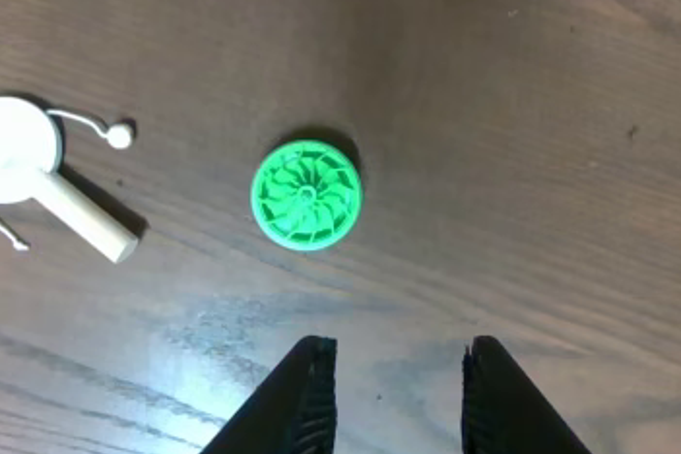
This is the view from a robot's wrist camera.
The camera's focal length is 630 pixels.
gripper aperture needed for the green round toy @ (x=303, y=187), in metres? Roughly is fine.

0.05 m

